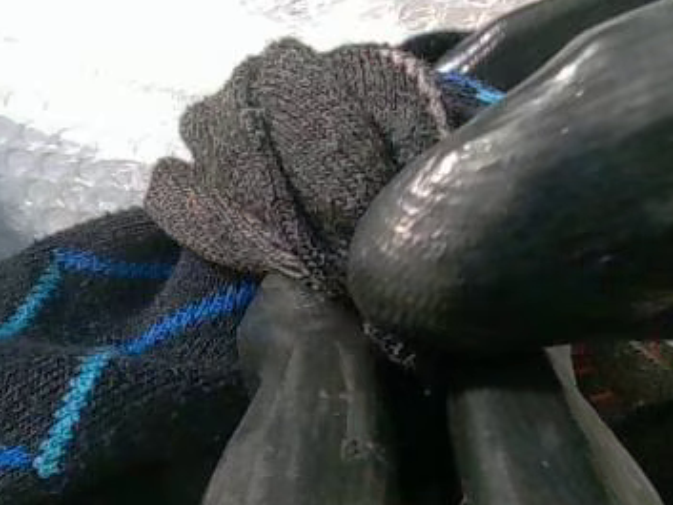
Let me know the depth of the spot at pixel 286,113. No need to be exact.
3 inches.
Locate any sock with one point.
305,147
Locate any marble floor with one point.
I can't find the marble floor in this picture.
